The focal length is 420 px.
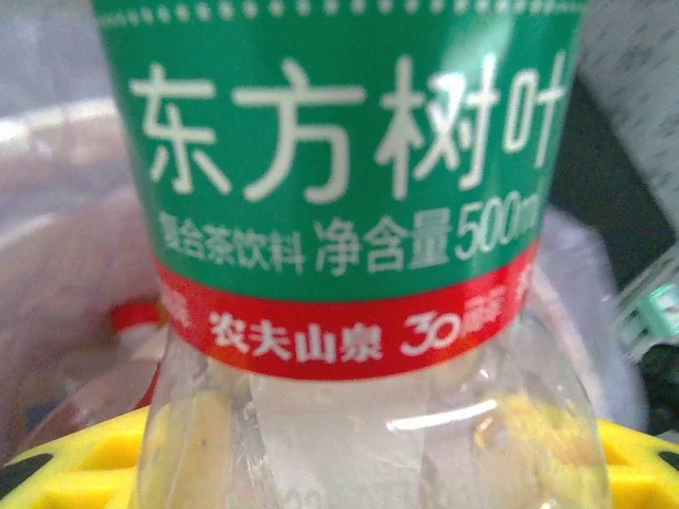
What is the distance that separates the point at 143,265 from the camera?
237mm

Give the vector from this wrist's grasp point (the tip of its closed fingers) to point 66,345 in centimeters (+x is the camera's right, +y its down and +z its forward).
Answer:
(-17.7, 2.2, 16.8)

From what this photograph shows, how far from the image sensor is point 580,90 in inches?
23.19

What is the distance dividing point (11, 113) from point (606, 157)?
2.146 ft

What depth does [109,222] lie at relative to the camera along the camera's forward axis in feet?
0.551

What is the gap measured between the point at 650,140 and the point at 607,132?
10.6cm

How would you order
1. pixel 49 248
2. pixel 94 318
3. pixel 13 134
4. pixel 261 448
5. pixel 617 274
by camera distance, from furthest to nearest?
pixel 617 274, pixel 94 318, pixel 49 248, pixel 13 134, pixel 261 448

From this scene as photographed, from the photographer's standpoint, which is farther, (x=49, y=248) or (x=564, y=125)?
(x=564, y=125)

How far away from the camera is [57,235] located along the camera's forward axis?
15.4cm

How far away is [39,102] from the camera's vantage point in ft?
0.359

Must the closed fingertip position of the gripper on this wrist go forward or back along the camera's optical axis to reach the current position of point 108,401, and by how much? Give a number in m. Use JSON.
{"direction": "forward", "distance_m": 0.090}

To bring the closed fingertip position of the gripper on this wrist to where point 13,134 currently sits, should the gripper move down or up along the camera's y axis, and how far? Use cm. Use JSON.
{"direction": "up", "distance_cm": 6.6}

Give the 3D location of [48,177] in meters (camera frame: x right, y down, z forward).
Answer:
(-0.084, -0.022, 0.117)

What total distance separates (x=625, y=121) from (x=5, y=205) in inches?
30.82

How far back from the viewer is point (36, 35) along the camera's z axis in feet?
0.358

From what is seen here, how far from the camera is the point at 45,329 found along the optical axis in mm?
218

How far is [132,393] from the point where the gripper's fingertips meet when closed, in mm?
131

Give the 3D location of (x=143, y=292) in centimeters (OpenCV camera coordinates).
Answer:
(-13.6, 2.5, 28.1)

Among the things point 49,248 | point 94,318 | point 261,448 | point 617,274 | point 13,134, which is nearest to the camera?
point 261,448

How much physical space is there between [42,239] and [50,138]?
57 mm

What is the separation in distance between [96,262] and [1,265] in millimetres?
46

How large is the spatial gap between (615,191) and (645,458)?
1.994 feet

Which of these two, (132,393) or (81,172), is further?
(132,393)

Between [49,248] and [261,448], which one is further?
[49,248]

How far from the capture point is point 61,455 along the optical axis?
6.3cm

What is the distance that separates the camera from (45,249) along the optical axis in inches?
6.19

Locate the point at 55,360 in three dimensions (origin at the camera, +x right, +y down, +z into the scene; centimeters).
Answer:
(-18.1, 6.6, 25.8)
